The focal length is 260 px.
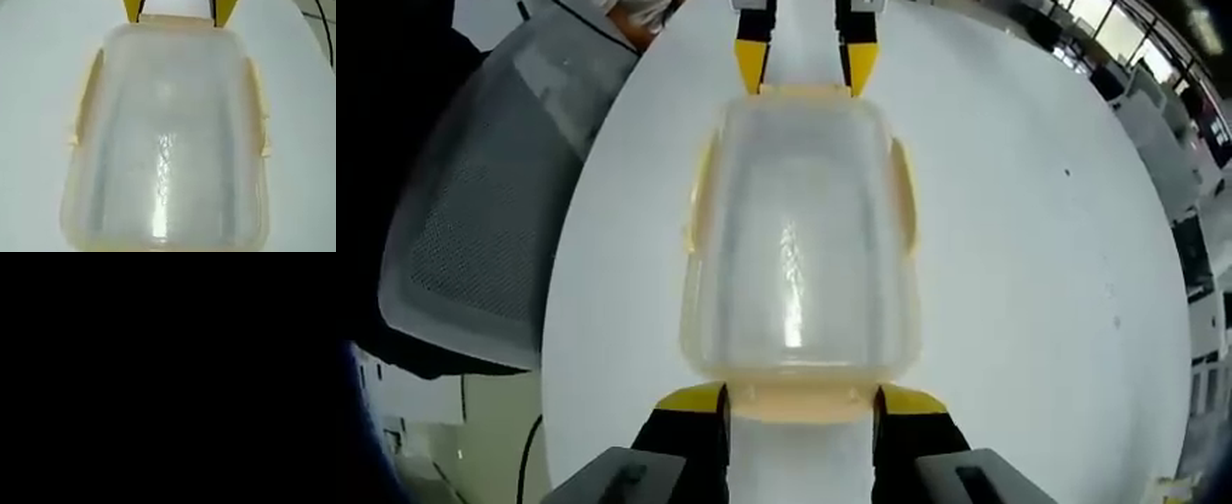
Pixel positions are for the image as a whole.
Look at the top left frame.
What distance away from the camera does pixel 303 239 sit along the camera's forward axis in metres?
0.179

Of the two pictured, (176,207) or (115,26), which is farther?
(115,26)

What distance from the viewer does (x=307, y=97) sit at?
0.852 ft

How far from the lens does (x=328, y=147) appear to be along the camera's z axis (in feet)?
0.744

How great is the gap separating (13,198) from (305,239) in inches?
9.97

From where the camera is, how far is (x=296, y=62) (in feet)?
0.949

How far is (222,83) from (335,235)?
0.175m

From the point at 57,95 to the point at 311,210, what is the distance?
0.268 m

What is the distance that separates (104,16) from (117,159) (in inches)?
9.04

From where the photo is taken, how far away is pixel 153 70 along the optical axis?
22.6 centimetres

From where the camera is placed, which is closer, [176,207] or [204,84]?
[176,207]

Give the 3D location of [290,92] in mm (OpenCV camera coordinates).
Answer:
(135, -39, 261)

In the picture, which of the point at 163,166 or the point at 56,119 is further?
the point at 56,119

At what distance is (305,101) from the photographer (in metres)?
0.256

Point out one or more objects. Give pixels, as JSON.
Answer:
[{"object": "clear plastic food container", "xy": [166, 139]}]

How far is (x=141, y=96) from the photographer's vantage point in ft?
0.702

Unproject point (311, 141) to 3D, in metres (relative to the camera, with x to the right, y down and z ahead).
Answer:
(0.143, 0.013, 0.229)

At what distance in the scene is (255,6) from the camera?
35.4 cm
